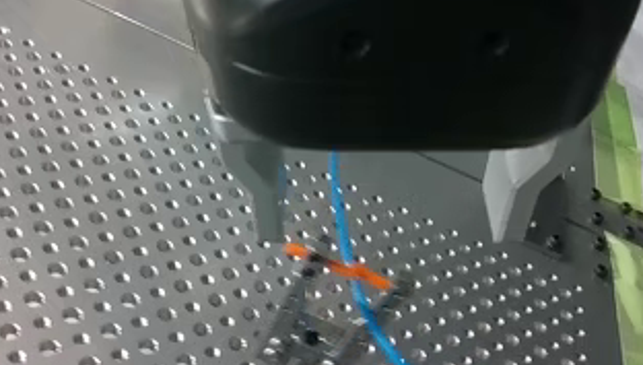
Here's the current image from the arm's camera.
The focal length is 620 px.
1. What's the z-distance of the spot at pixel (172, 118) from the camera?
43.1 cm
2. What's the camera depth reading for the spot at pixel (557, 349)?
39.9 cm
3. Say the depth of the spot at pixel (489, 341).
38.6 cm
4. How far is the spot at pixel (623, 104) from me, looking through this camera?
66.1 cm
5. Tell me the distance from the viewpoint to the spot at pixel (25, 256).
33.2 cm
6. Which is further off, the spot at pixel (551, 221) or the spot at pixel (538, 359)?
The spot at pixel (551, 221)
7. Estimate how far the spot at pixel (623, 104) lies from the spot at pixel (551, 221) in the physical scene.
25.5 cm
8. How far are the spot at pixel (557, 349) and the spot at pixel (172, 118) from each other?
29.8 cm
